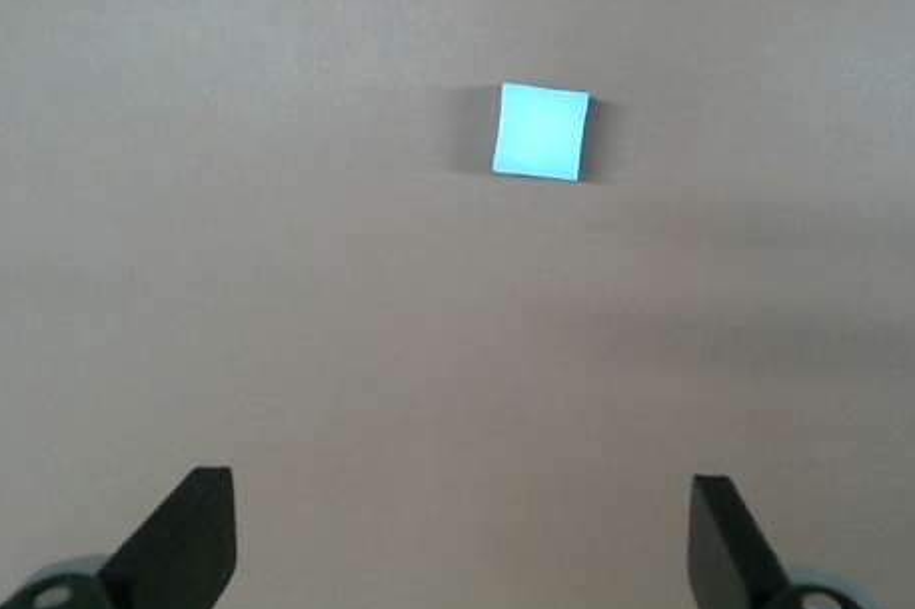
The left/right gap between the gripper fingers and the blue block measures 3.1cm right.
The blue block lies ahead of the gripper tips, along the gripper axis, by 38.2cm.
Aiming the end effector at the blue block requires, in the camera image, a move up.
